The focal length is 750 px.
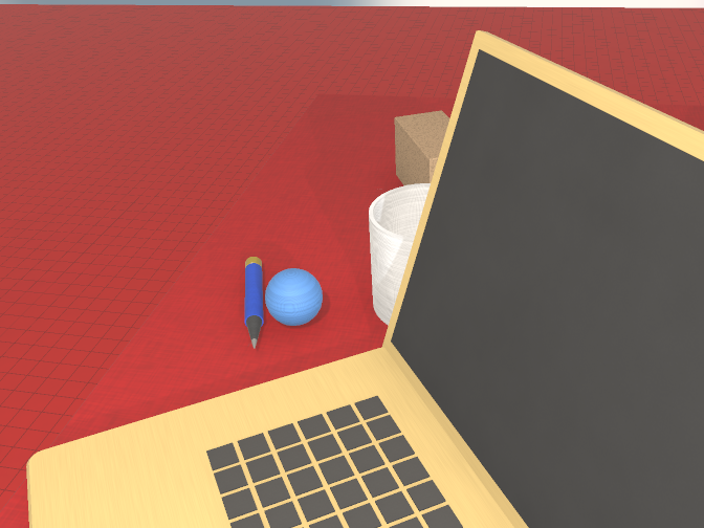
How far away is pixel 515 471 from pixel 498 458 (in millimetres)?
16

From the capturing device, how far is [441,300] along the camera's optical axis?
458 millimetres

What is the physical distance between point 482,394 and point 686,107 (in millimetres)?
628

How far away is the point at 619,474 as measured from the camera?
327 mm

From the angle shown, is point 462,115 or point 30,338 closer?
point 462,115

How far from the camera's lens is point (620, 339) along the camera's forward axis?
32.8 cm

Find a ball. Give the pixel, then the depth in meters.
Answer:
(293, 297), 0.542 meters

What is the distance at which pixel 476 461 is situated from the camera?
0.42m

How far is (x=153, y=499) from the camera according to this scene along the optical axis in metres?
0.42

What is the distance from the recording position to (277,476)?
1.411 feet

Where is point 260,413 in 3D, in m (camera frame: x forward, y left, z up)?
(0.474, 0.057, -0.094)

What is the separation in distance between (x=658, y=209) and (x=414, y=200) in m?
0.28

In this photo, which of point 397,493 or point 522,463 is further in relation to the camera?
point 397,493

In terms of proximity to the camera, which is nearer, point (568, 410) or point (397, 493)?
point (568, 410)

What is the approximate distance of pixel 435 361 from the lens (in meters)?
0.46

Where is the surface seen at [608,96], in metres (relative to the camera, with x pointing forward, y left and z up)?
(0.340, -0.116, 0.075)

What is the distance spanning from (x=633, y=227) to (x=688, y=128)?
0.155 feet

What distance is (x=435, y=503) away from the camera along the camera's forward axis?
1.332 ft

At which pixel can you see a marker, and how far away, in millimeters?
(254,298), 579 millimeters
